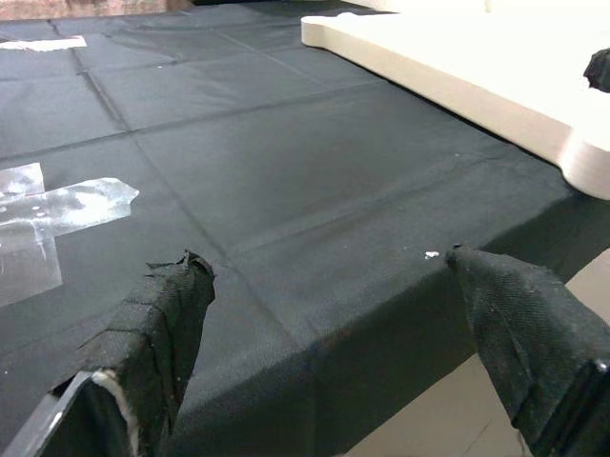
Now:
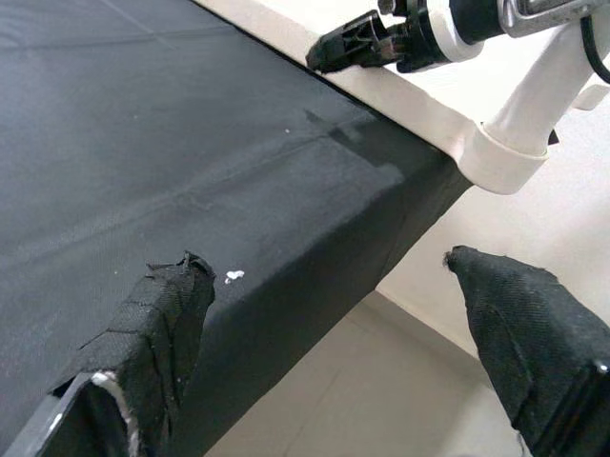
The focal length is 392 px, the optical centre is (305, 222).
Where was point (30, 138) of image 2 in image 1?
[265, 163]
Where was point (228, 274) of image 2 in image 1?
[426, 253]
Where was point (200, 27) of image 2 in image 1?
[364, 83]
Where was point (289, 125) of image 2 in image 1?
[457, 150]
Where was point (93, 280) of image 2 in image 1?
[329, 253]
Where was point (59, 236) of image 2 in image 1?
[299, 224]
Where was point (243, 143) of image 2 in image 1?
[420, 163]
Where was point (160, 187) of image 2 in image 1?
[362, 194]
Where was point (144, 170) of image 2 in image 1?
[347, 183]
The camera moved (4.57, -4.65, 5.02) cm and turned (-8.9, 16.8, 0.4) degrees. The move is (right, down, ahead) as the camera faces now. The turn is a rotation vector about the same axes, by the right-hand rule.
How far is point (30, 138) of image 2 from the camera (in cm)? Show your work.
Same point in image 1: (265, 163)
Lens distortion: small
With the camera's turn undone = (265, 163) rotated by (8.9, -16.8, -0.4) degrees = (137, 92)
Shift in x = 137 - 30 = 107 px
Pixels from centre = 137 - 305 = -168 px
Depth = (focal length * move right - pixels from centre * move ahead) / shift = (392 * 4.57 - (-168) * 5.02) / 107 = (1791.44 - (-843.36)) / 107 = 2634.8 / 107 = 24.6 cm
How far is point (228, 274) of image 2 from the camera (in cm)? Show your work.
Same point in image 1: (426, 253)
Lens distortion: small
With the camera's turn undone = (426, 253) rotated by (8.9, -16.8, -0.4) degrees = (307, 191)
Shift in y = 191 - 274 = -83 px
Pixels from centre = 191 - 222 = -31 px
Depth = (focal length * move down - pixels from centre * move ahead) / shift = (392 * (-4.65) - (-31) * 5.02) / (-83) = (-1822.8 - (-155.62)) / (-83) = -1667.18 / (-83) = 20.1 cm
